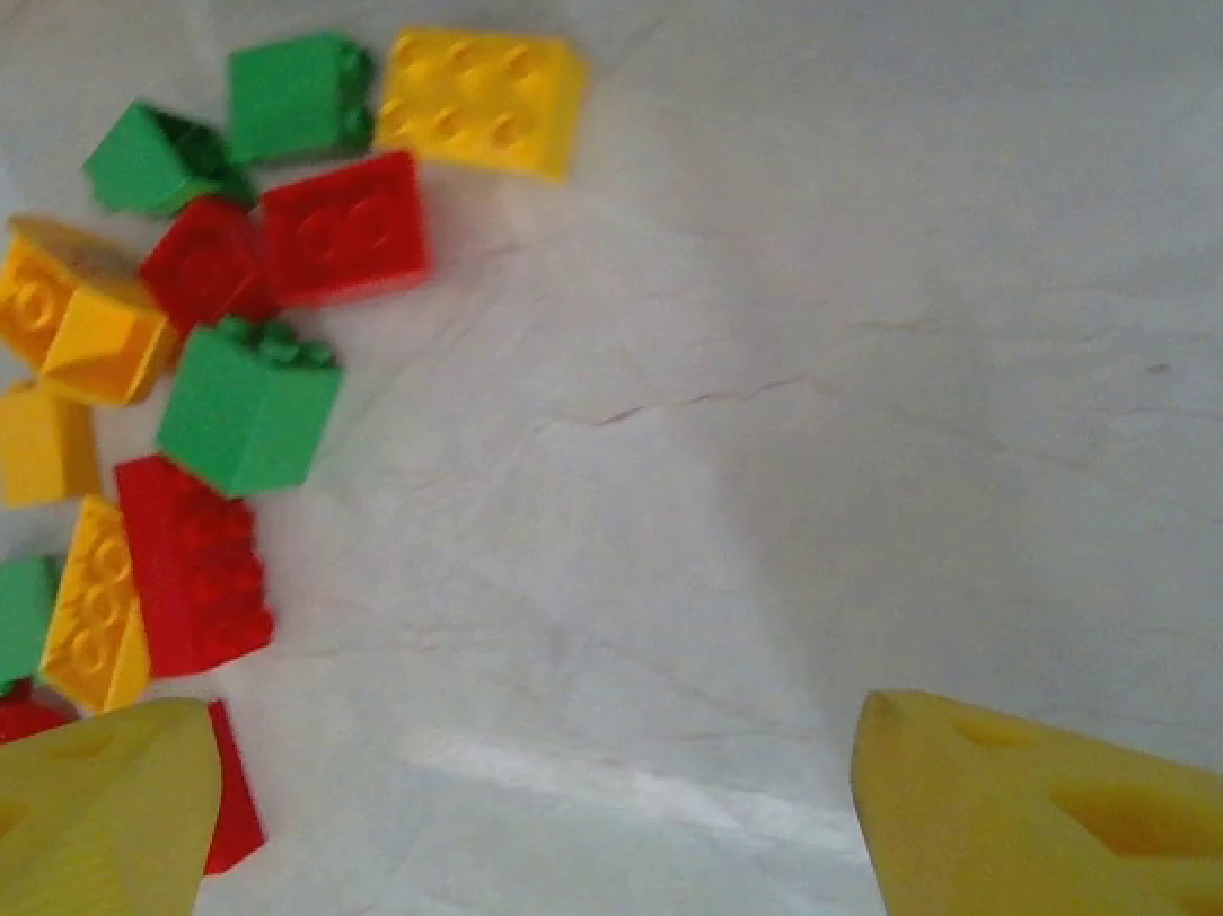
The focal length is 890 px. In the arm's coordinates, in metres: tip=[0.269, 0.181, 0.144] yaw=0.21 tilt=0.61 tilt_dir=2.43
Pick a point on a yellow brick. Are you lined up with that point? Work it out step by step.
Yellow brick: pixel (486, 100)
Where the gripper would land if lowered vertically: (741, 555)
Offset right in the picture ≈ -0.056 m
Offset up in the picture ≈ 0.112 m
Picture right, in the arm's axes = (cos(yaw), sin(yaw)) = (cos(0.21), sin(0.21)) = (0.978, 0.208)
Picture up, in the arm's axes = (-sin(yaw), cos(yaw)) = (-0.208, 0.978)
Move = offset right * picture right + offset up * picture up = -0.056 * (0.978, 0.208) + 0.112 * (-0.208, 0.978) = (-0.078, 0.098) m
New position = tip + move = (0.269, 0.181) + (-0.078, 0.098) = (0.191, 0.279) m
Length of the move = sqrt((-0.078)^2 + 0.098^2) = 0.125 m
Lined up (within 0.02 m)? 0.125 >= 0.02, so no
